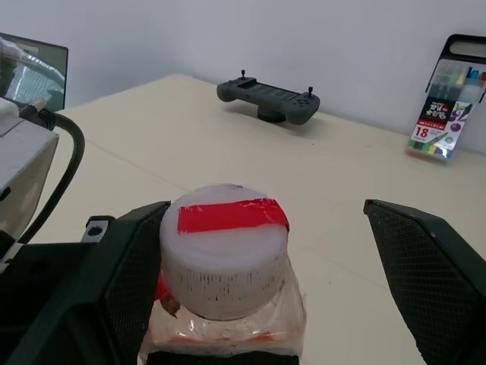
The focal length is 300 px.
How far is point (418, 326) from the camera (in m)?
0.073
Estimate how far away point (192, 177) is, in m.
0.434
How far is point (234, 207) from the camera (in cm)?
9.1
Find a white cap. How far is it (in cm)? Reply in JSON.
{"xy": [223, 273], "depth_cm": 7.6}
